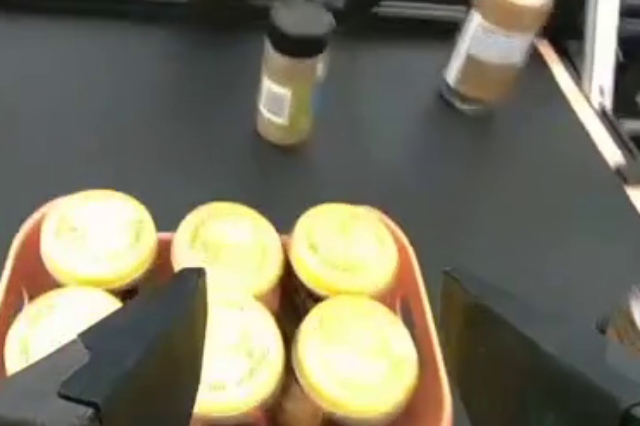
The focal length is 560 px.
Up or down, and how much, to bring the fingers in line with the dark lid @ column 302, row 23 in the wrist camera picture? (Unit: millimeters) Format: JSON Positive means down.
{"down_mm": -41}
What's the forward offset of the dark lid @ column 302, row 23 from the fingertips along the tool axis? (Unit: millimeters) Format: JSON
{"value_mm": 308}
